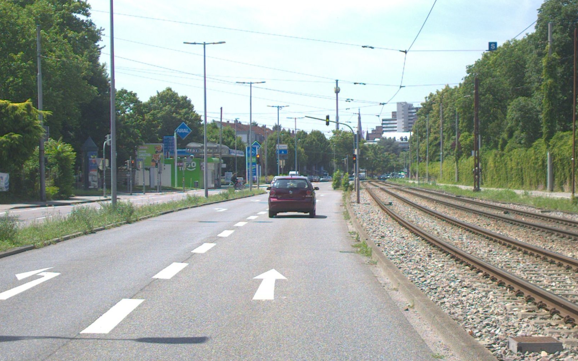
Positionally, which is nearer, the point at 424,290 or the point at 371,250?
the point at 424,290

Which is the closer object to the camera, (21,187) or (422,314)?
(422,314)

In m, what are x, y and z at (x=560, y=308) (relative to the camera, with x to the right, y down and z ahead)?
(2.72, 1.27, 12.21)

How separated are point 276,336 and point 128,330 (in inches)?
55.8

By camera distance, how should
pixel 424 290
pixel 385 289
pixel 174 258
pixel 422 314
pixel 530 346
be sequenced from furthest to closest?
pixel 174 258 → pixel 385 289 → pixel 424 290 → pixel 422 314 → pixel 530 346

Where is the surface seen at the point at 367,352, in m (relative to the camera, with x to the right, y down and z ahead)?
(0.65, 1.42, 10.13)

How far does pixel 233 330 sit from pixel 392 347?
1742 millimetres

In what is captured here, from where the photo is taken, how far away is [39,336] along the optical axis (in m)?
10.9

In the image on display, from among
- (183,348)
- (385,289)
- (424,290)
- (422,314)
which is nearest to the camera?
(183,348)

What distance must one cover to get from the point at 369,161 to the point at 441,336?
49599 millimetres

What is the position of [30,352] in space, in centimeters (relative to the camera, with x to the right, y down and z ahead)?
(-211, 139, 998)

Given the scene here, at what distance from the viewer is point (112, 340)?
422 inches

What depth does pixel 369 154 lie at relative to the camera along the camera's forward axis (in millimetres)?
60786

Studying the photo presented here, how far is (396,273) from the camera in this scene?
17843 millimetres

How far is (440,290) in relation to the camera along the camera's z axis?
15.1 m

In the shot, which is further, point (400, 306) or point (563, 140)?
point (563, 140)

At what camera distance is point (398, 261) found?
19.8 metres

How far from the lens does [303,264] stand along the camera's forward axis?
20.8 metres

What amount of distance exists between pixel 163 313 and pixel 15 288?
343cm

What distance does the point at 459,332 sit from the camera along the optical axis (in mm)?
10548

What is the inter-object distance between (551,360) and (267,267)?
11.0 metres

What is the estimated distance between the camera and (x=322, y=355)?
9.98 meters

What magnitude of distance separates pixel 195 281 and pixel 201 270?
79.9 inches
